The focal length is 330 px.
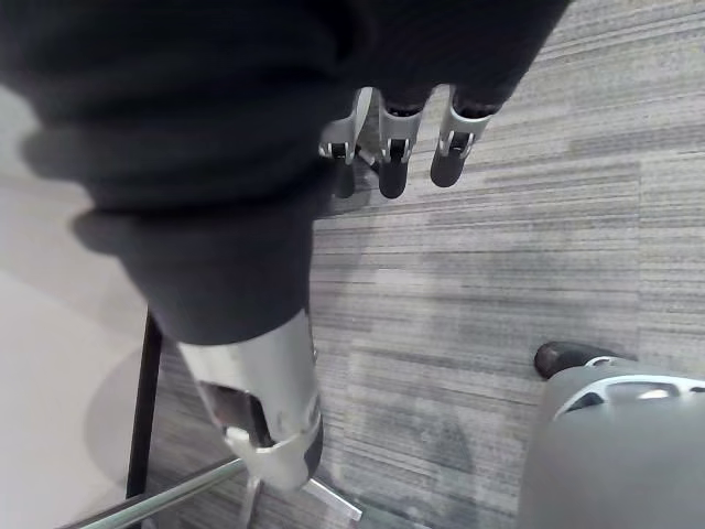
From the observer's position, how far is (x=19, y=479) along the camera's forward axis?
696mm

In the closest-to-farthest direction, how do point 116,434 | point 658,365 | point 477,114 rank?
point 477,114
point 658,365
point 116,434

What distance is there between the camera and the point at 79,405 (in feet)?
2.65

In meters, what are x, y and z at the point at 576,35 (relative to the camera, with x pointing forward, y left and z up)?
(0.574, -0.410, 0.426)

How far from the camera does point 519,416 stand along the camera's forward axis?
20.57 inches

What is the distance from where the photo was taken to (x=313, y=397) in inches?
2.98

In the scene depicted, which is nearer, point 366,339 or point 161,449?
point 366,339

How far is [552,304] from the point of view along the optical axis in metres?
0.53

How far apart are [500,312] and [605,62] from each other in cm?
45.3

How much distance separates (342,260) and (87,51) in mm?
698

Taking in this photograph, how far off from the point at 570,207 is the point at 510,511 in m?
0.49

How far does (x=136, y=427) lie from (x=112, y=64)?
111.8 cm

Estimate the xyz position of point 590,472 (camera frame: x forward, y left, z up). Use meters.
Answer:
(0.155, -0.117, -0.091)

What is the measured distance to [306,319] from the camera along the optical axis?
7.0cm

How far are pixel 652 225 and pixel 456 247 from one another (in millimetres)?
279

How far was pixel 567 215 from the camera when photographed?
0.54 m

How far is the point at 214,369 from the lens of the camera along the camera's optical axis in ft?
0.20

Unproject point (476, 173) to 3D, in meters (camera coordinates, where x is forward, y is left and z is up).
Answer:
(0.620, -0.249, 0.195)

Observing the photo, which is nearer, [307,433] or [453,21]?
[453,21]

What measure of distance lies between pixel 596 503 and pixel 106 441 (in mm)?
1068

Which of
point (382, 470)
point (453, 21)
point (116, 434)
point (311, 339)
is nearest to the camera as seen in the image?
point (453, 21)

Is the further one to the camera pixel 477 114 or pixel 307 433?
pixel 477 114

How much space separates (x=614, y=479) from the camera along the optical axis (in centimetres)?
14.7
